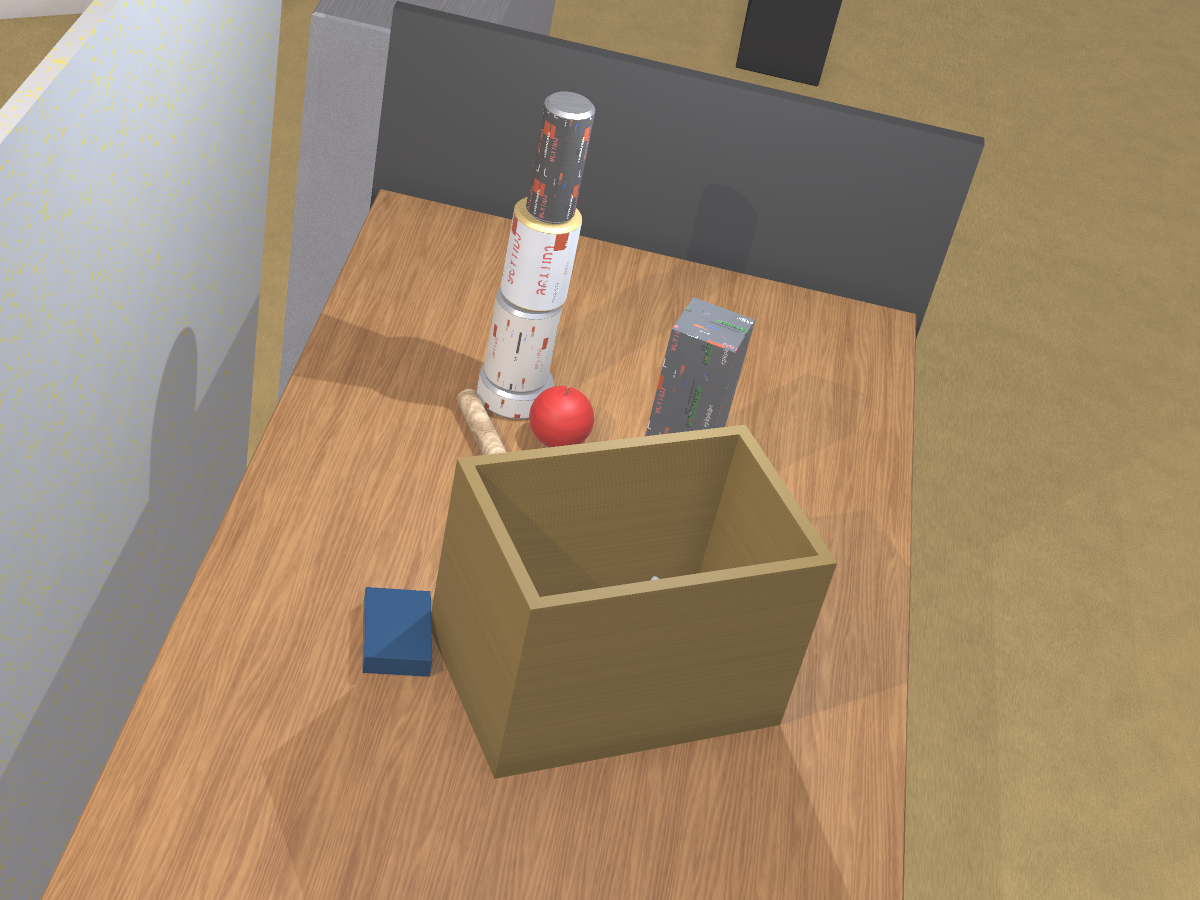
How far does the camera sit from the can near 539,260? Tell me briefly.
About 2.00 m from the camera.

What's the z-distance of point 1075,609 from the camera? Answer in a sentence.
Point 1075,609 sits about 3.06 m away.

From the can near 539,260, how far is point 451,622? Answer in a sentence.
I get 0.43 m.

